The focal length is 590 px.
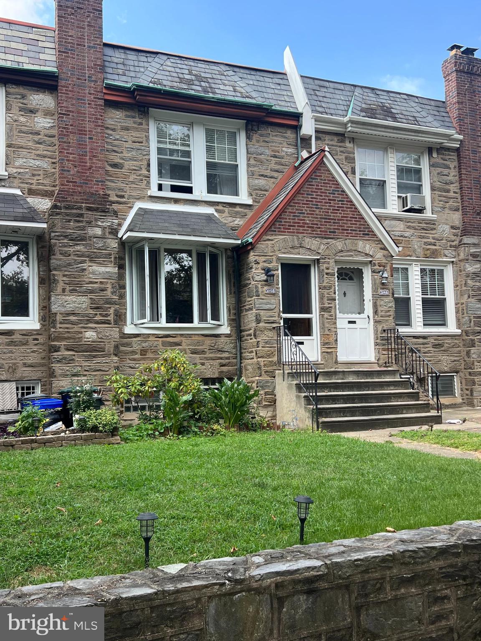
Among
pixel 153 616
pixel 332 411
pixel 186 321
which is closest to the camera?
pixel 153 616

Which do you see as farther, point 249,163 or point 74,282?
point 249,163

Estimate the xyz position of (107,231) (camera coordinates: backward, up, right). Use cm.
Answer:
(-1270, 189, -285)

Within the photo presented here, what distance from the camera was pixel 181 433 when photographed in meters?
11.0

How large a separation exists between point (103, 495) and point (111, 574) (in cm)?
194

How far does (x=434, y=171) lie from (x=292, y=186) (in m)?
5.21

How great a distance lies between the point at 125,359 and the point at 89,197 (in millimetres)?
3566

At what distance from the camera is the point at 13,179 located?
12555mm

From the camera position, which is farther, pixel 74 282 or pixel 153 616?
pixel 74 282

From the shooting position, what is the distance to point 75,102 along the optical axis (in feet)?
42.2

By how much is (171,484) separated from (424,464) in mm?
3208

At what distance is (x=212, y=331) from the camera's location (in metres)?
13.6

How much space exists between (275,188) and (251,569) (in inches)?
478

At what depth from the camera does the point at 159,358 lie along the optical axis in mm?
13086

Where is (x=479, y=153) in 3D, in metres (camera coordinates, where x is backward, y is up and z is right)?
(-16.80, 4.71, 6.76)

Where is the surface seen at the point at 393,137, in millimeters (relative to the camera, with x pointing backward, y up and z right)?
(-15906, 4908, 4093)

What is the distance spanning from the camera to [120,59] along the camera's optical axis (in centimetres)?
1389

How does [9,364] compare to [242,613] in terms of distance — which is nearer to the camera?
[242,613]

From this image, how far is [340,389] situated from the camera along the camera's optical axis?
41.0 feet

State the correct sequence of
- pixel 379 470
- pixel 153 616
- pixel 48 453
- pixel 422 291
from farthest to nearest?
pixel 422 291
pixel 48 453
pixel 379 470
pixel 153 616

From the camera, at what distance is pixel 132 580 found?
3.36 metres

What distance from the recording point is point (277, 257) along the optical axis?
43.7 ft

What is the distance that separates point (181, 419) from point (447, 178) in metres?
10.5
